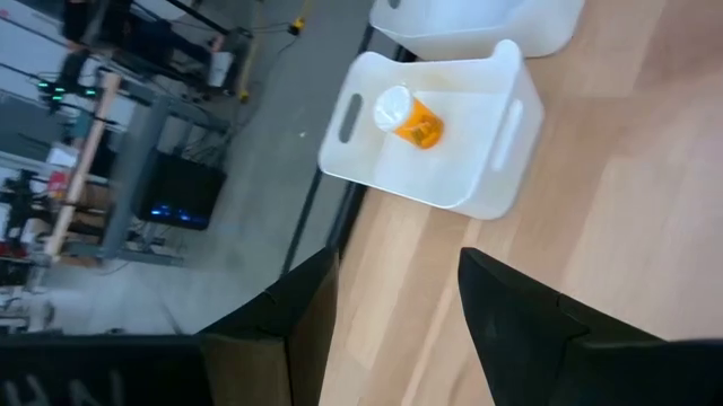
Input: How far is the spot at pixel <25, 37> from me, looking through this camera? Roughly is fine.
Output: 302 cm
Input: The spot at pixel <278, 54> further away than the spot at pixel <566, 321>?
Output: Yes
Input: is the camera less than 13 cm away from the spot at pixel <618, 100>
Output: No
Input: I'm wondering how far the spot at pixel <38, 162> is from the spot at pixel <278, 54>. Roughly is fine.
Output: 210 cm
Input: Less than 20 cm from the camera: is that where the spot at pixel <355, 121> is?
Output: No
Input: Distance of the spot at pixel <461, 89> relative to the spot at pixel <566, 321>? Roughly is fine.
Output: 35 cm
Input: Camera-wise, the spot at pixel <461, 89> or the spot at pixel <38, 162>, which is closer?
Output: The spot at pixel <461, 89>
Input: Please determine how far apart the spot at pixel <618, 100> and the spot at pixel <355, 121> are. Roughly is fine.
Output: 25 cm
